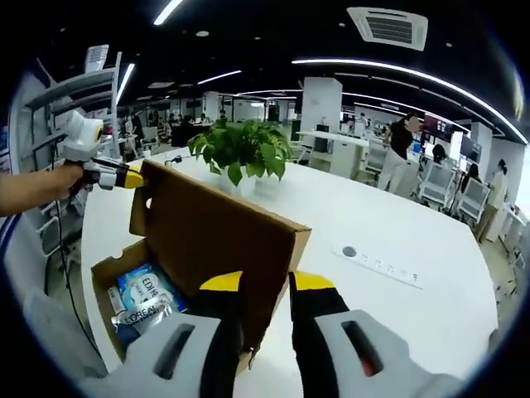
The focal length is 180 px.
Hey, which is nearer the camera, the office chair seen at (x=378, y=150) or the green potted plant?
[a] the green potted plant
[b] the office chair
[a] the green potted plant
